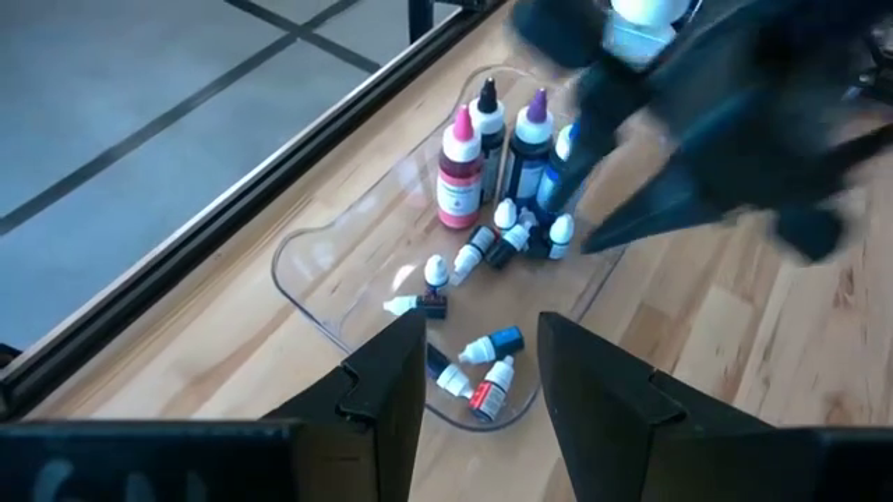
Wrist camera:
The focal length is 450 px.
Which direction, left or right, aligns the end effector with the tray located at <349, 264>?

left

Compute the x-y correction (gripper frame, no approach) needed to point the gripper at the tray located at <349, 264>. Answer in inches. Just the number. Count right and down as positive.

-3.8, 3.2

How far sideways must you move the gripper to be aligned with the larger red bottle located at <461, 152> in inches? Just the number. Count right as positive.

-0.1

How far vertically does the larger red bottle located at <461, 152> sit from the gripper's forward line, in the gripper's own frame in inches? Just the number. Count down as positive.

-0.5

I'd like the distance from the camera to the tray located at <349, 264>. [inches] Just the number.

15.0

